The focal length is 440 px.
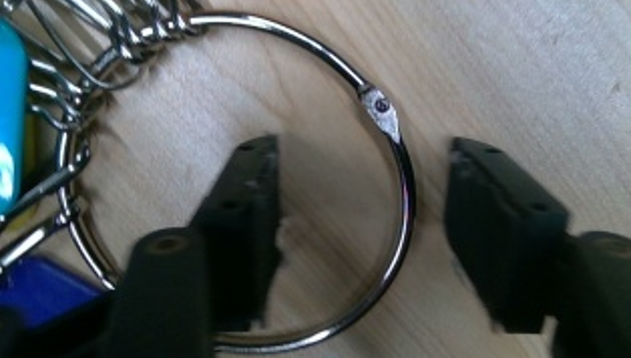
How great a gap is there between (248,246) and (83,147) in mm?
61

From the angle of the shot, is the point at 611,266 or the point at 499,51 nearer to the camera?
the point at 611,266

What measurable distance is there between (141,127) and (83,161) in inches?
0.63

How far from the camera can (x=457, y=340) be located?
4.88 inches

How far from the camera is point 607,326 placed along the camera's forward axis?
0.178 feet

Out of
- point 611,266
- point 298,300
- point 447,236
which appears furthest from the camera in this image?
point 298,300

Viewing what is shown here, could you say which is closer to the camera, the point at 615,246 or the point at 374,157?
the point at 615,246

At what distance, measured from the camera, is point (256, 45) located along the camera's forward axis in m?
0.101

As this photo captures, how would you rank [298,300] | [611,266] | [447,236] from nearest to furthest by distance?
[611,266]
[447,236]
[298,300]

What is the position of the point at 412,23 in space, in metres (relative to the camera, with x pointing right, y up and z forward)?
(0.022, 0.036, 0.097)

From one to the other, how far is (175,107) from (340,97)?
0.040 m

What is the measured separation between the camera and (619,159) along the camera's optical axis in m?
0.105

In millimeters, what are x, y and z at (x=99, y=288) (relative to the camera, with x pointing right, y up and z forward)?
(-59, -30, 122)

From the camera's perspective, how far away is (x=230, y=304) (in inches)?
2.91

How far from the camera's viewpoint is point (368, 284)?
11.9cm

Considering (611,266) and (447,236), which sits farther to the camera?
(447,236)

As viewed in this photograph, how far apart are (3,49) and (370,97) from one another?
0.264ft

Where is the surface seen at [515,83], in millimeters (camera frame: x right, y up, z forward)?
(47, 23, 101)

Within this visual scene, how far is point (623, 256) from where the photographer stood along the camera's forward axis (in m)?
0.064

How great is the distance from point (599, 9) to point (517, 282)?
0.068 m

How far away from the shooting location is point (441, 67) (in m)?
0.100

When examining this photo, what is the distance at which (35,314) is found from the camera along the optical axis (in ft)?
0.398

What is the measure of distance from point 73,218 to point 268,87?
0.059 metres
